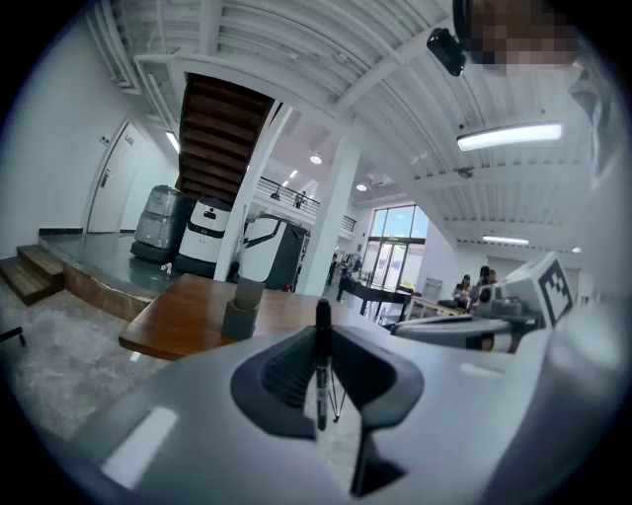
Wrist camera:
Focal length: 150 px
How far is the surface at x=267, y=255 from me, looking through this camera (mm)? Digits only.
1601
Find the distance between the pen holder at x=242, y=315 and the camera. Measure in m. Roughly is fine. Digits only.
0.35
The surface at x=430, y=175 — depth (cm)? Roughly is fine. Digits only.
199
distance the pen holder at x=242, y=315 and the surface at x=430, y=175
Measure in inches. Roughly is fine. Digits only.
119
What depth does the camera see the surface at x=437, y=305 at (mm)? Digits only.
2252
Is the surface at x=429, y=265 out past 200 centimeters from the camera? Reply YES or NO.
YES
